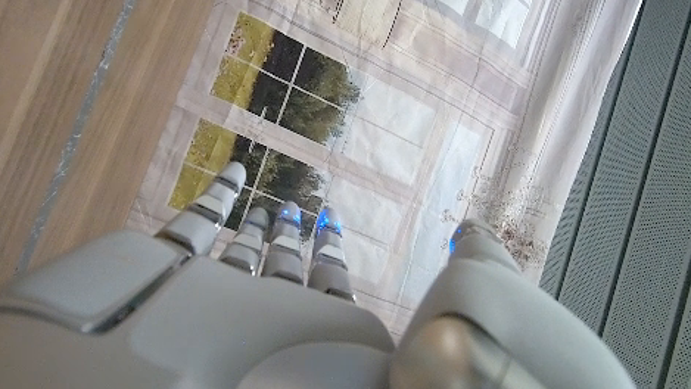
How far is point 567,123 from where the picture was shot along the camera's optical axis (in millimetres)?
782

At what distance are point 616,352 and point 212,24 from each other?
5.125 feet

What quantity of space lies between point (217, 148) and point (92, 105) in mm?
265

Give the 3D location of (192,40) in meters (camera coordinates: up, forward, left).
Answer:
(0.230, 0.517, 0.250)

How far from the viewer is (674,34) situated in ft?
4.69

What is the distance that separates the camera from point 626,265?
128.3cm

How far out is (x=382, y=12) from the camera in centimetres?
64.4

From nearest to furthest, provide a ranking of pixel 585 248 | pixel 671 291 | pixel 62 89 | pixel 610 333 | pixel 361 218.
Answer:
1. pixel 62 89
2. pixel 361 218
3. pixel 671 291
4. pixel 610 333
5. pixel 585 248

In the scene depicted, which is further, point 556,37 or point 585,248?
point 585,248

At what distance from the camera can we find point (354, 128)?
63.3 centimetres

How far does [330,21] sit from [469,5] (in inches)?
11.58

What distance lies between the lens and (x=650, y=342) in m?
1.14

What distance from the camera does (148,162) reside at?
515 mm

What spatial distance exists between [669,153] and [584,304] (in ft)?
1.95

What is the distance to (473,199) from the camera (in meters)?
0.72

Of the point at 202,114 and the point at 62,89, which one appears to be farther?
the point at 202,114

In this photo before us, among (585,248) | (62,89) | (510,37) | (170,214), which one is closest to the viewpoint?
(62,89)

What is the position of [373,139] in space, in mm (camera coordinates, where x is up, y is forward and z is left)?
(99, 644, -51)

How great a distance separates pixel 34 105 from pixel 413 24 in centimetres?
61.7

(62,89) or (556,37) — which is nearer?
(62,89)

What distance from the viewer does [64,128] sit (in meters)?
0.27

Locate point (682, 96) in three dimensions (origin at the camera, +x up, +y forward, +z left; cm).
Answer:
(33.5, 131.8, -124.5)

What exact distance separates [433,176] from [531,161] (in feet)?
0.75
